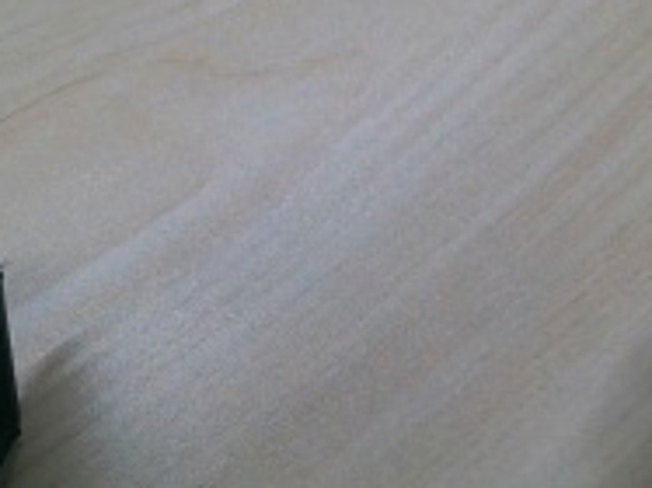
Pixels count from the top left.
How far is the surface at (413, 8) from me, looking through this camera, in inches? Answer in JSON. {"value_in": 5.2}
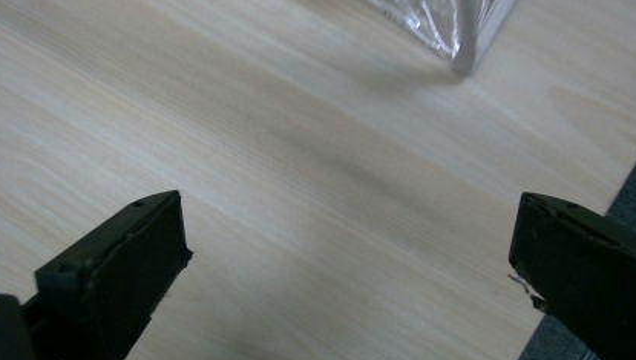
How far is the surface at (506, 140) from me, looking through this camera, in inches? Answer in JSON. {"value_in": 7.0}
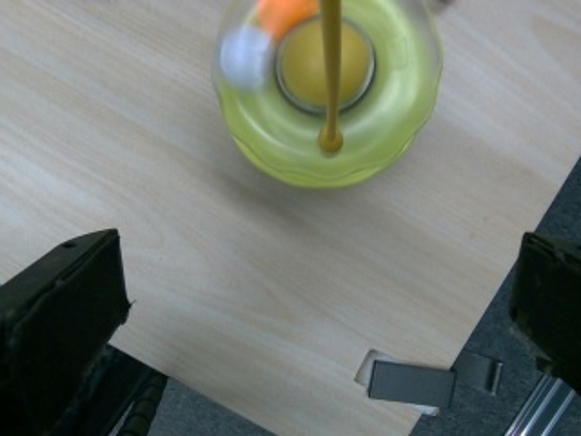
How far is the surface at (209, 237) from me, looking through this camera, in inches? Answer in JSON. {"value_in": 8.0}
